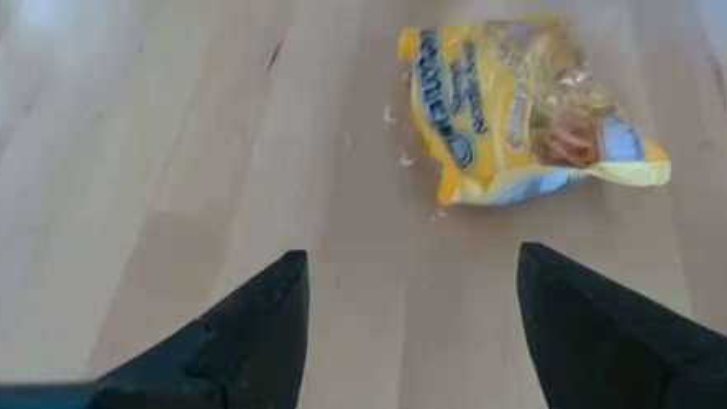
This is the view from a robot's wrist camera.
### Report fingertip-to-yellow Maruchan packet at column 525, row 130 range. Report lengths in millimetres. Leave out the unit.
175

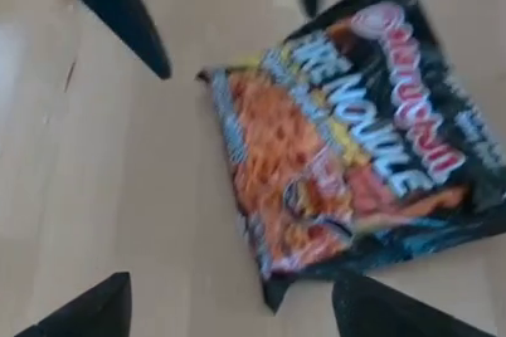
### Report fingertip-to-dark brown-black Maruchan packet at column 375, row 182 range. Report lengths in millimetres. Leave out the unit.
102

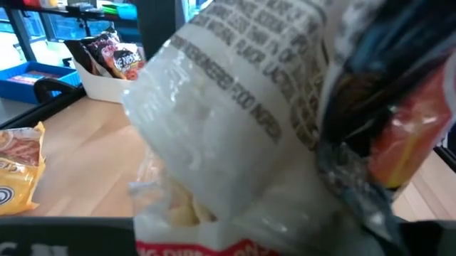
### Report fingertip-to-yellow noodle packet at column 21, row 141 range. Report lengths in millimetres. Leave out the unit.
315

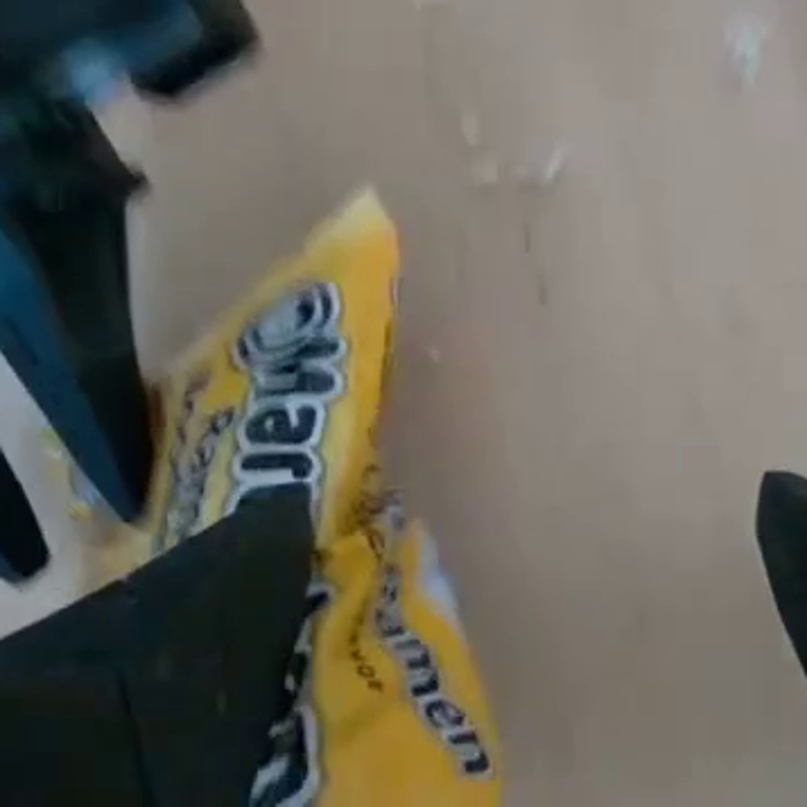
### Report fingertip-to-yellow Maruchan packet at column 272, row 356 range. Report lengths in millimetres. Leave out the unit.
61

